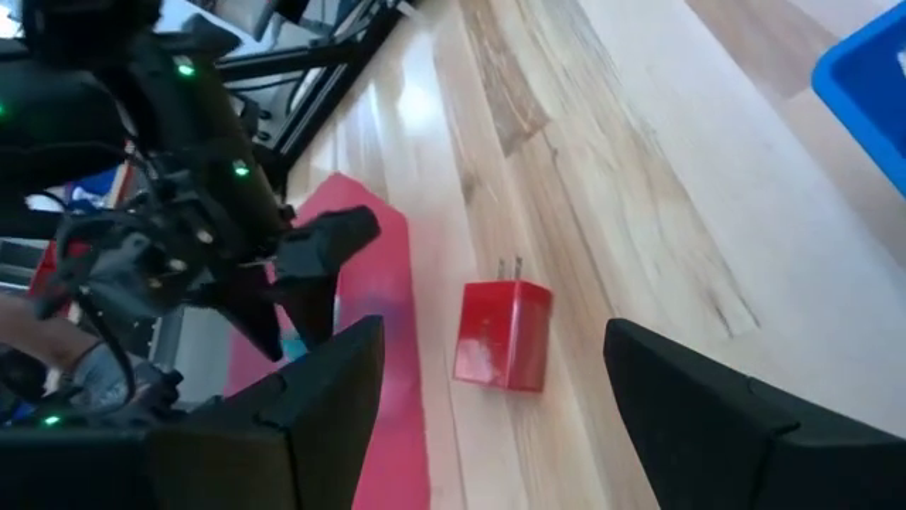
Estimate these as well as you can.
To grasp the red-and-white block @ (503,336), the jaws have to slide right.
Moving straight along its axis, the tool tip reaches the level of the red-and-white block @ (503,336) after 11.4 centimeters.
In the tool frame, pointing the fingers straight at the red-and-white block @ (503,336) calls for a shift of 1.5 centimeters right and 6.7 centimeters down.
